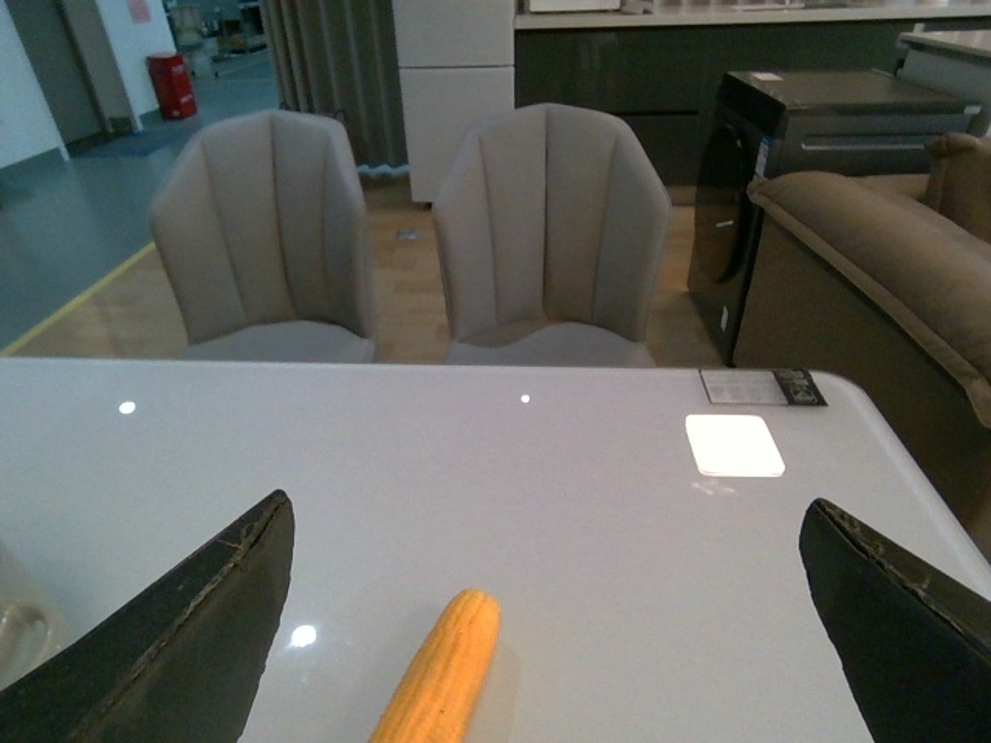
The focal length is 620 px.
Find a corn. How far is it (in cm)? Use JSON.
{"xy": [437, 671], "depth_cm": 38.4}
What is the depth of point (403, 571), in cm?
52.0
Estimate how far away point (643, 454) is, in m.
0.65
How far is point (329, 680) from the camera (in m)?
0.43
